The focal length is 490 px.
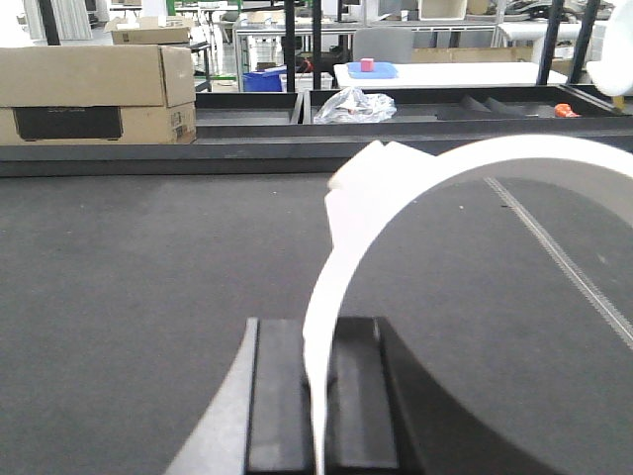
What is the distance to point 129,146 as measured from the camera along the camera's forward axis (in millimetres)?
1124

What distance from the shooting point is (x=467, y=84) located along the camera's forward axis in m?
2.086

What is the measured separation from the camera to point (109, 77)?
42.78 inches

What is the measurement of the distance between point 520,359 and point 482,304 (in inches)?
4.48

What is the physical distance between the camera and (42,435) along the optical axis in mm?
518

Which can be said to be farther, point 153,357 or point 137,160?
point 137,160

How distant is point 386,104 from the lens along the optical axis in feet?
5.984

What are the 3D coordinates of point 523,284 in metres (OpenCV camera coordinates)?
(0.314, 0.093, 0.739)

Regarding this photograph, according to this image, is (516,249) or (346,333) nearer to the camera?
(346,333)

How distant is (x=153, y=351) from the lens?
24.76 inches

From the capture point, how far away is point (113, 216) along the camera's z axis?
97.4 centimetres

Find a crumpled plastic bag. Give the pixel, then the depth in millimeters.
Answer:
[355,104], 1841 millimeters

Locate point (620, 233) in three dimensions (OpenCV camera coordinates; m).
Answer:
(0.515, 0.017, 0.830)

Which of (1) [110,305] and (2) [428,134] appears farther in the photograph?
(2) [428,134]

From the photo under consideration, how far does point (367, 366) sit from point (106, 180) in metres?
1.165

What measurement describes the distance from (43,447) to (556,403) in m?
0.543

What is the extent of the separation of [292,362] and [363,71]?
2.500 m

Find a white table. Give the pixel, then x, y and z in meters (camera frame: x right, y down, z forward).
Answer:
(446,70), at (0.674, -0.779, 2.516)

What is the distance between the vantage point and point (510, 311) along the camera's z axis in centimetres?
68.3
